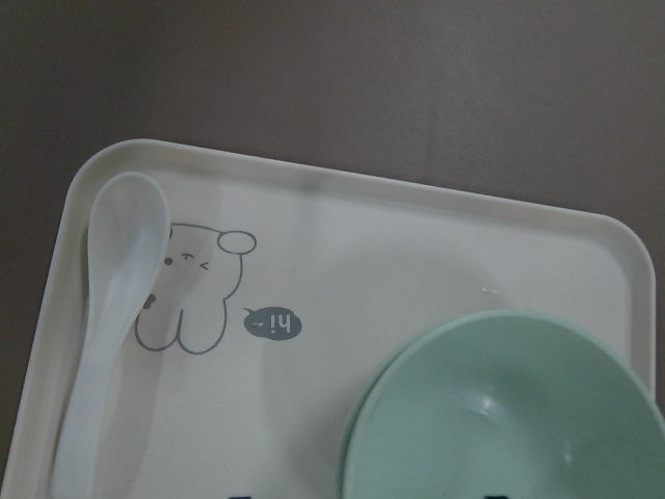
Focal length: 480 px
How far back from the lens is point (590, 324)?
about 26.8 cm
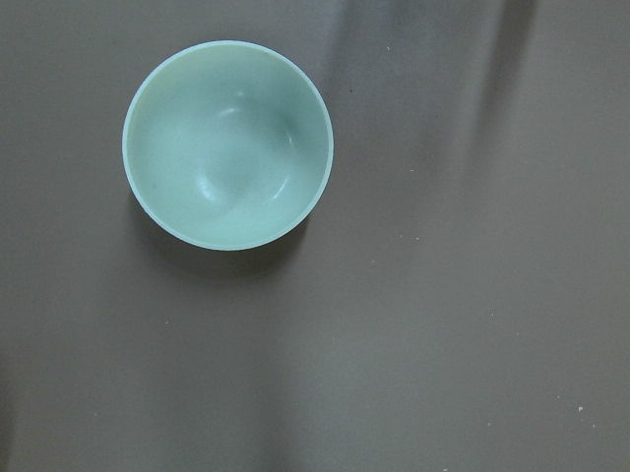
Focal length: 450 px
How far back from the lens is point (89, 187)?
about 34.4 cm
